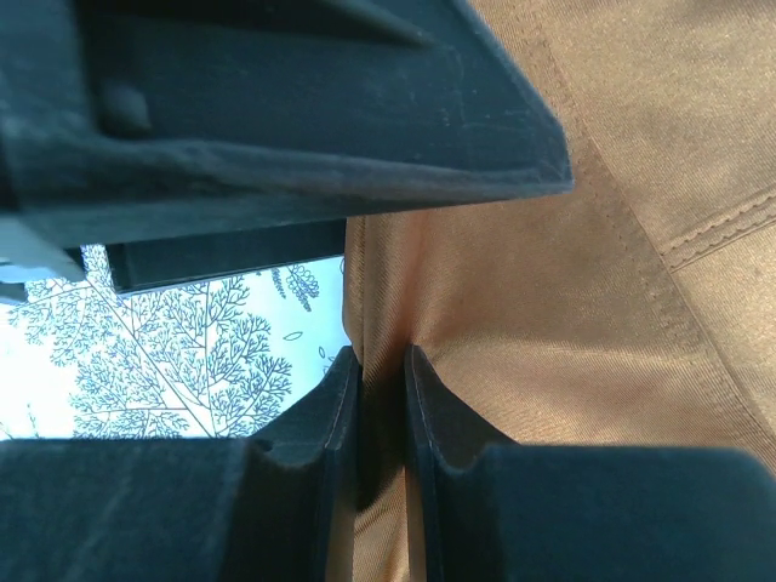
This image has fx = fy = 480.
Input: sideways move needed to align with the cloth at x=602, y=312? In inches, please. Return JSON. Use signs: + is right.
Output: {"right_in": 2.5}
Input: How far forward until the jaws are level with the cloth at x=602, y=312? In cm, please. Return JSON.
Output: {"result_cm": 0.6}
